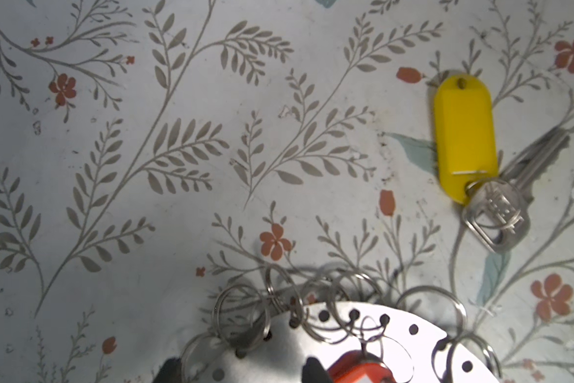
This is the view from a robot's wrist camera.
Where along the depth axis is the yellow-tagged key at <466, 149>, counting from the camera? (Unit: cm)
The camera is separated from the yellow-tagged key at <466, 149> by 12.9 centimeters.
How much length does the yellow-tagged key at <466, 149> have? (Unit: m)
The true length of the yellow-tagged key at <466, 149>, not its pixel size, is 0.041 meters.
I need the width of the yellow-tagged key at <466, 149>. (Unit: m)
The true width of the yellow-tagged key at <466, 149> is 0.022 meters.
